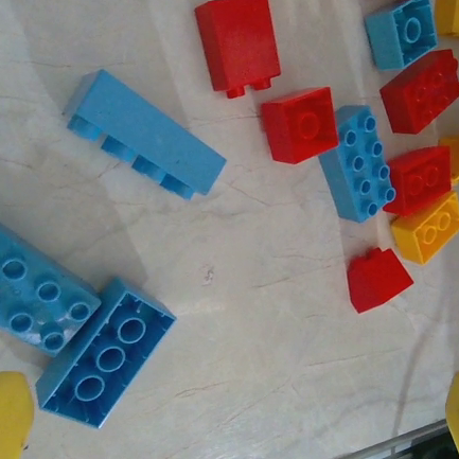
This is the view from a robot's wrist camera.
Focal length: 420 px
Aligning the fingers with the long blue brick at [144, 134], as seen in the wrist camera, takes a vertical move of 0.036 m up.
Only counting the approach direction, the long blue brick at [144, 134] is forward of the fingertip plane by 0.097 m.
